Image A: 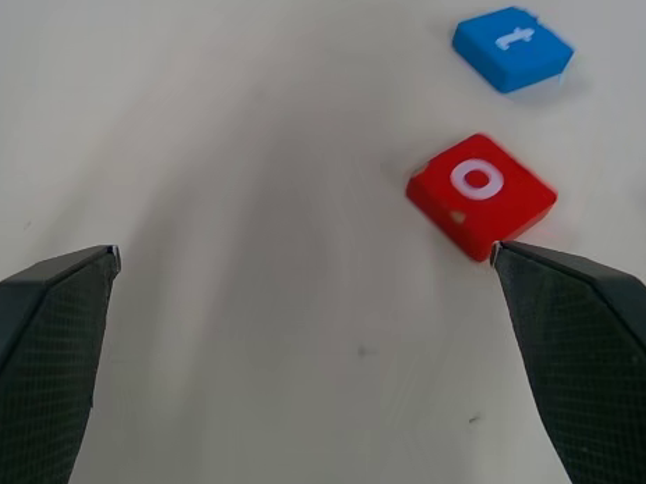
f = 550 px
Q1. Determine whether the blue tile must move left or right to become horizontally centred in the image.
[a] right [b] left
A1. [b] left

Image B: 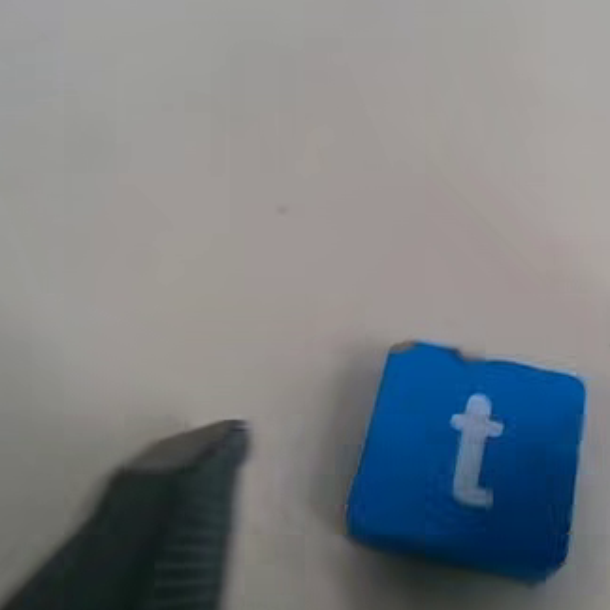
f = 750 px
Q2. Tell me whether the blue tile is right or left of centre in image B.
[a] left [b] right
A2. [b] right

